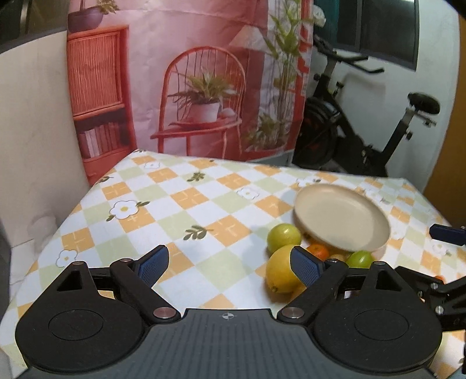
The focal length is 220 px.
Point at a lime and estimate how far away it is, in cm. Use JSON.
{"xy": [284, 238], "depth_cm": 27.8}
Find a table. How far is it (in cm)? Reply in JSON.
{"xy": [175, 204], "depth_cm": 38.3}
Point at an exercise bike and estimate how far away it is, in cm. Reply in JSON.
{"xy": [353, 151], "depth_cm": 115.9}
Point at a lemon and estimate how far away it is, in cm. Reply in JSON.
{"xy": [280, 270], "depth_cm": 22.7}
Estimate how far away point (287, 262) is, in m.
0.230
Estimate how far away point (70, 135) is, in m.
0.766
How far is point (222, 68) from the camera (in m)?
0.796
